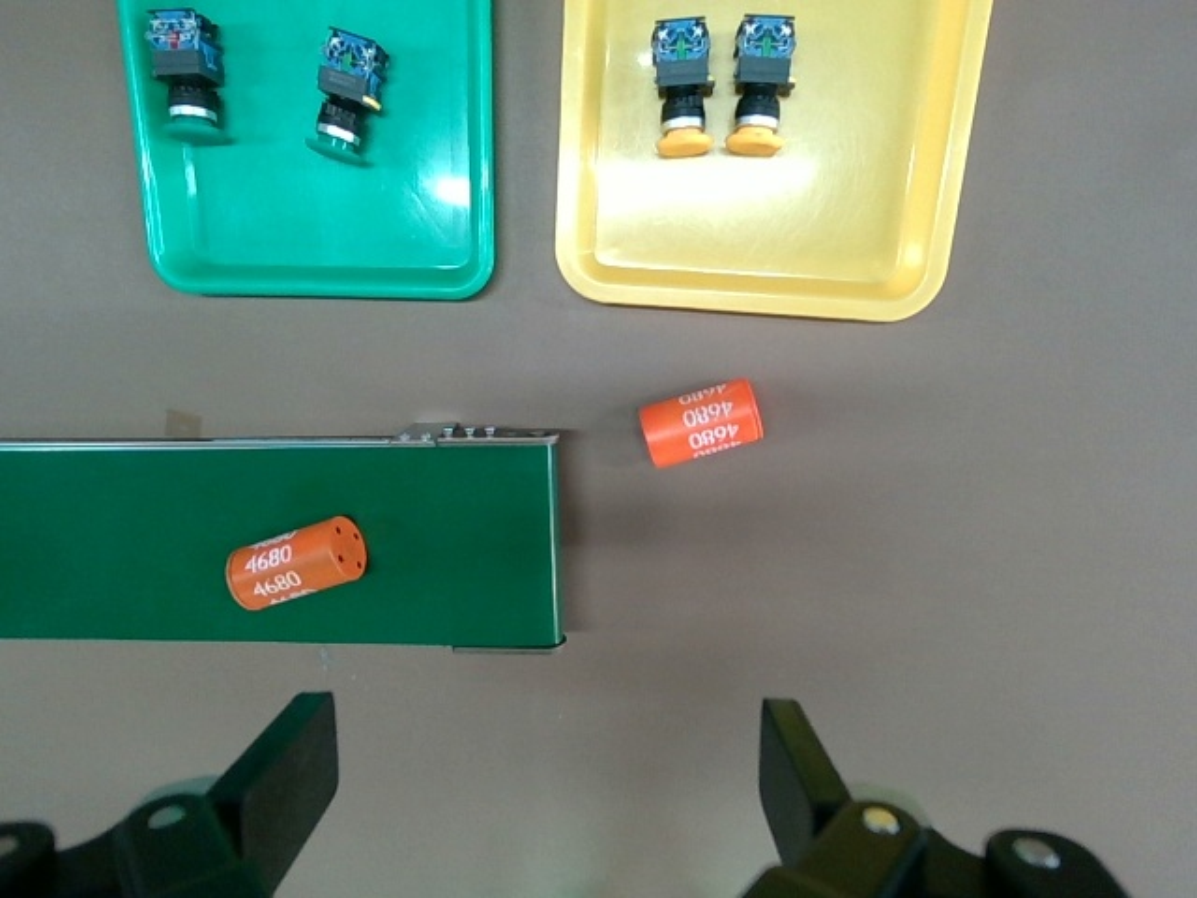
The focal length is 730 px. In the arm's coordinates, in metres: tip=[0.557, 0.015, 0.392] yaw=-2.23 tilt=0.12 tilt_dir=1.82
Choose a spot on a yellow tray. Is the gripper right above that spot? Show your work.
Yellow tray: at (829, 229)
Spot straight below the gripper: (622, 421)
Offset right in the picture ≈ 0.147 m
Offset up in the picture ≈ 0.140 m
Picture right, in the arm's axes = (cos(yaw), sin(yaw)) = (cos(-2.23), sin(-2.23)) = (-0.612, -0.790)
Picture up, in the arm's axes = (-sin(yaw), cos(yaw)) = (0.790, -0.612)
Move = offset right · picture right + offset up · picture up = 0.147 · (-0.612, -0.790) + 0.140 · (0.790, -0.612) = (0.021, -0.202) m
Target = tip + move = (0.557, 0.015) + (0.021, -0.202) = (0.578, -0.187) m
Length of the move = √(0.021² + (-0.202)²) = 0.203 m
Lined up (within 0.02 m)? 0.203 ≥ 0.02, so no
